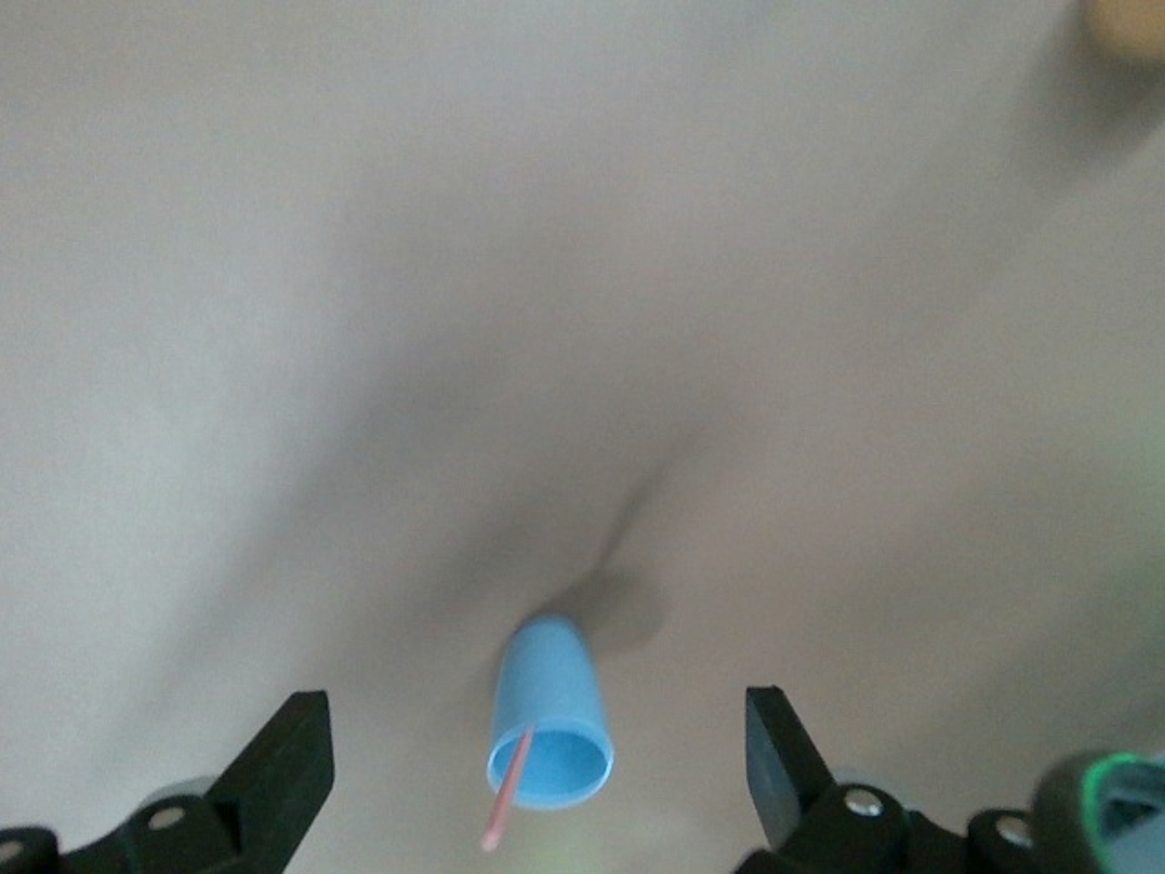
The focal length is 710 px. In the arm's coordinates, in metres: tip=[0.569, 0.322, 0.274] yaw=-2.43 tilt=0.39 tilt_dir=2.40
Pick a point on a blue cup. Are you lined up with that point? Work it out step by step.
Blue cup: pixel (548, 683)
Going straight down, the gripper lands at: (538, 314)
Error right in the picture ≈ -0.003 m
Error up in the picture ≈ -0.221 m
Picture right, in the arm's axes = (cos(yaw), sin(yaw)) = (cos(-2.43), sin(-2.43)) = (-0.757, -0.653)
Picture up, in the arm's axes = (-sin(yaw), cos(yaw)) = (0.653, -0.757)
Move = error right × picture right + error up × picture up = -0.003 × (-0.757, -0.653) + (-0.221) × (0.653, -0.757) = (-0.142, 0.169) m
New position = tip + move = (0.569, 0.322) + (-0.142, 0.169) = (0.427, 0.491) m
Distance to move = √((-0.142)² + 0.169²) = 0.221 m
Lined up (within 0.02 m)? 0.221 ≥ 0.02, so no
